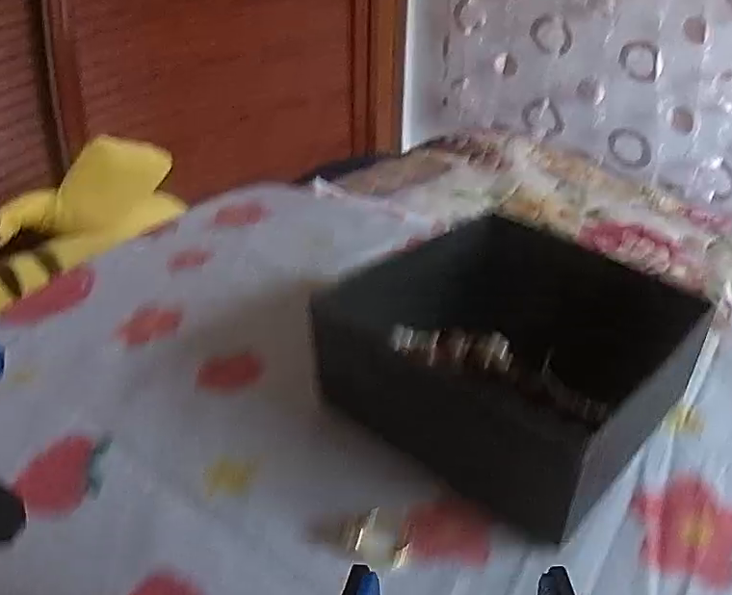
Would the surface at (452, 18) be more than 4300 mm from the camera in this shot? Write 1 for yes and 0 for no.
0
What's the camera's distance to the surface at (60, 175)?
849 mm
Tell me the distance between the camera and the surface at (11, 123).
750 mm
